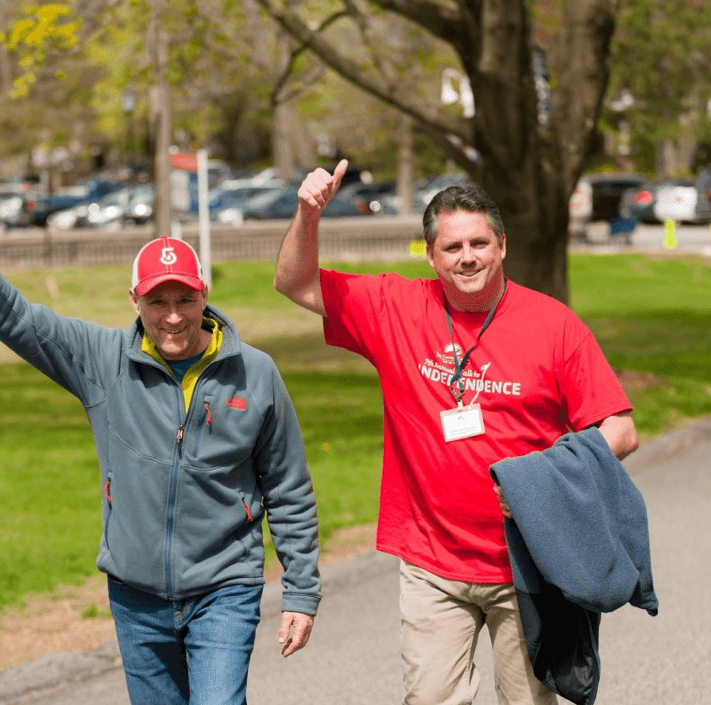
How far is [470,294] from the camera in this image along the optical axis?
4.03 m

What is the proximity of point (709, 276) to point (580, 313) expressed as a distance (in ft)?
20.3

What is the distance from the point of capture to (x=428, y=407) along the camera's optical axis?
159 inches

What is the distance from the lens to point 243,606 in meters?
3.94

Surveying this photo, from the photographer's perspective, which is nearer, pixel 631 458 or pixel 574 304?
pixel 631 458

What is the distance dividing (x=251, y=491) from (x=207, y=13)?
20449 mm

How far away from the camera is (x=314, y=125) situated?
207 ft

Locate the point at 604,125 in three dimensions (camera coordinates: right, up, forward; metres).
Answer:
(9.89, 9.02, 55.23)

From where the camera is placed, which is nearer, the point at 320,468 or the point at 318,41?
the point at 320,468

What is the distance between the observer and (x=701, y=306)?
841 inches

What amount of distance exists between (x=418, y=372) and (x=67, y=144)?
72624 mm

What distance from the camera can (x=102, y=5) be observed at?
54.0 ft

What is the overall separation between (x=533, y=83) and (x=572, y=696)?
9.52 meters

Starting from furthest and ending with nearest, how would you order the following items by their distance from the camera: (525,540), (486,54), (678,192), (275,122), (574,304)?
(275,122) > (678,192) > (574,304) > (486,54) > (525,540)

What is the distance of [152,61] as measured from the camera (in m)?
22.0

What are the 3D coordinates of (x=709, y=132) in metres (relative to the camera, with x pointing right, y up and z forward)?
(13.29, 8.27, 52.09)

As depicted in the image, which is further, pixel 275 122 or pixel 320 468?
pixel 275 122

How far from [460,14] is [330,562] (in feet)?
21.6

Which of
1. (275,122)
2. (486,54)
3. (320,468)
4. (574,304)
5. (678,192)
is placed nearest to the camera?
(320,468)

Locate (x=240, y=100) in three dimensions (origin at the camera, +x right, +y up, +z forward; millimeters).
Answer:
(-4989, 10924, 60212)

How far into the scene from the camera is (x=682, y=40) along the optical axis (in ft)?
160

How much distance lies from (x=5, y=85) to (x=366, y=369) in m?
42.3

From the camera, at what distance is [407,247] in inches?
1190
